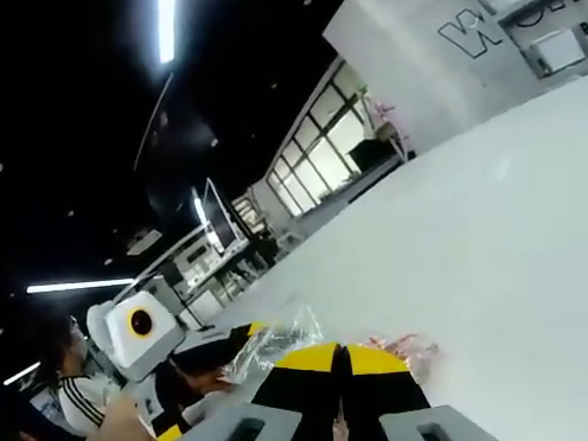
Q: From the camera's point of view, how much farther is the surface at (349, 17) than the surface at (467, 102)?
A: About 0.31 meters.
Q: Who is nearer to the camera, the surface at (465, 114) or the surface at (314, 180)?
A: The surface at (465, 114).
Q: How far is the surface at (421, 81) beyond the surface at (176, 370) as seen from the camera?
A: About 1.80 meters.
Q: Measure the surface at (465, 114) to the surface at (349, 17), straight line.
A: About 1.68 meters.
